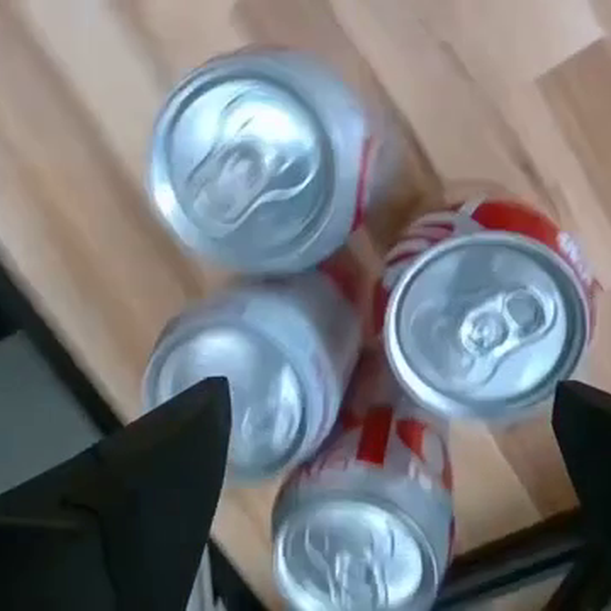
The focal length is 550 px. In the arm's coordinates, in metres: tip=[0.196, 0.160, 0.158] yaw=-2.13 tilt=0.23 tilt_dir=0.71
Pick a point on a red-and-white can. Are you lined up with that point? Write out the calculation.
Red-and-white can: pixel (489, 323)
Where the gripper would land: (429, 320)
Gap right in the image ≈ 0.016 m
Gap up in the image ≈ 0.001 m
Image right, in the arm's axes = (cos(yaw), sin(yaw)) = (cos(-2.13), sin(-2.13)) = (-0.531, -0.848)
Image up, in the arm's axes = (-sin(yaw), cos(yaw)) = (0.848, -0.531)
Move = gap right * image right + gap up * image up = 0.016 * (-0.531, -0.848) + 0.001 * (0.848, -0.531) = (-0.008, -0.014) m
New position = tip + move = (0.196, 0.160) + (-0.008, -0.014) = (0.188, 0.146) m
Distance to move = sqrt((-0.008)^2 + (-0.014)^2) = 0.016 m
Lined up (within 0.02 m)? 0.016 < 0.02, so yes
